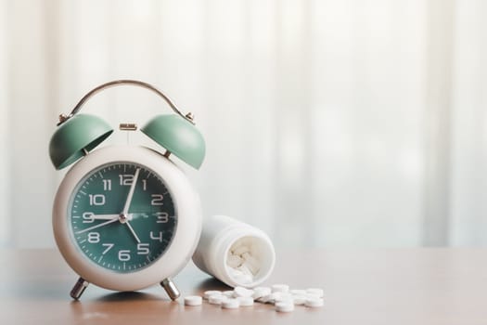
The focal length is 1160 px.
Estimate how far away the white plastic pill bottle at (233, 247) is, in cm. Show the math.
Endpoints: (199, 239), (273, 269)
True span ≈ 5.8 cm
Apparent span = sqrt((273 - 199)^2 + (269 - 239)^2) = 80 px
Distance = focal length * true span / apparent span = 1160 * 5.8 / 80 = 84.1 cm
